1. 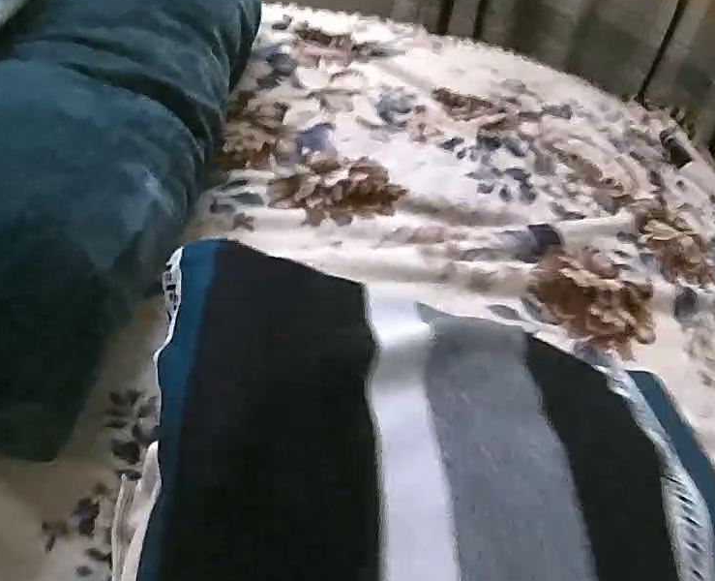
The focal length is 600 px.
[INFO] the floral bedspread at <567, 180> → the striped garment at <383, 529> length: 67.1 cm.
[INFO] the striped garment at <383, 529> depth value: 18.2 cm.
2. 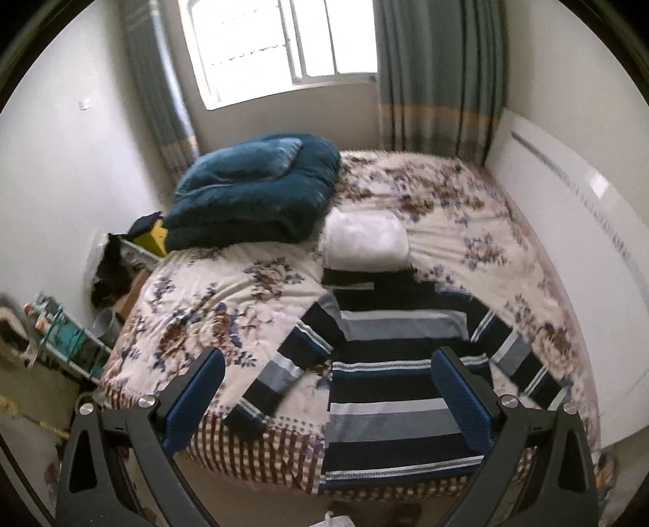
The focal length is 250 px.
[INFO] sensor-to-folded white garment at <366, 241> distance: 77.1 cm.
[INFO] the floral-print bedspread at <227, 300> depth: 84.8 cm.
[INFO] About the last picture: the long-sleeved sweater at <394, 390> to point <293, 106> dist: 189.6 cm.
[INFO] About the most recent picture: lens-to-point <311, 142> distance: 128.4 cm.
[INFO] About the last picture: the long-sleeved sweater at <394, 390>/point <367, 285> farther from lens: Point <367, 285>.
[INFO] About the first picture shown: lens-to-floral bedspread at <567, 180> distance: 75.0 cm.
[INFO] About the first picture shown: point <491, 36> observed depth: 118.4 cm.
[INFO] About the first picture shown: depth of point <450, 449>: 22.0 cm.
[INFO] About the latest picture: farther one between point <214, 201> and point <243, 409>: Point <214, 201>.
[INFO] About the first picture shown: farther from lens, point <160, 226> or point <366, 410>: Point <160, 226>.
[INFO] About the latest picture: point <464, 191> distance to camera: 114.9 cm.
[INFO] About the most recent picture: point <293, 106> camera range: 162.1 cm.
